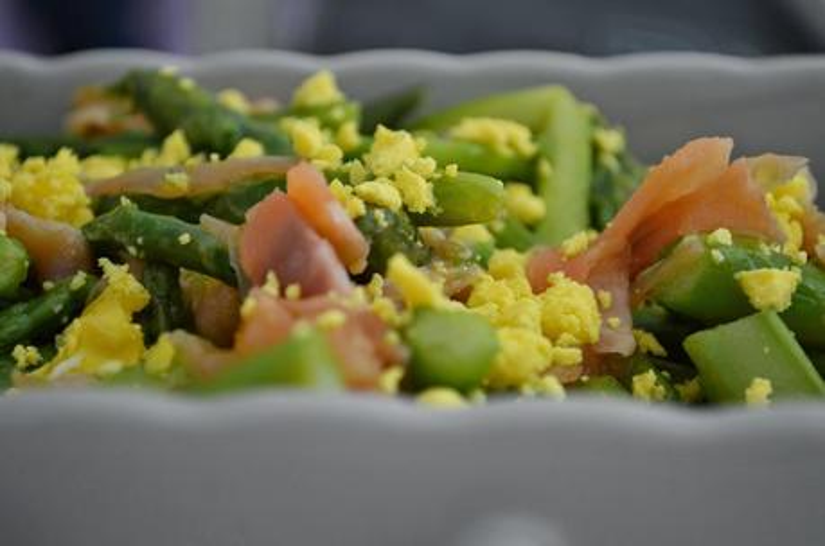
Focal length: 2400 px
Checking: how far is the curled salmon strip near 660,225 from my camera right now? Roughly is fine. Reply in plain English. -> Depth: 17 in.
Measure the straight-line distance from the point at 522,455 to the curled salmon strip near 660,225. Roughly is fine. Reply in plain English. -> About 4 in apart.
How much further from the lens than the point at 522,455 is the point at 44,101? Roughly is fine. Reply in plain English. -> by 8 in
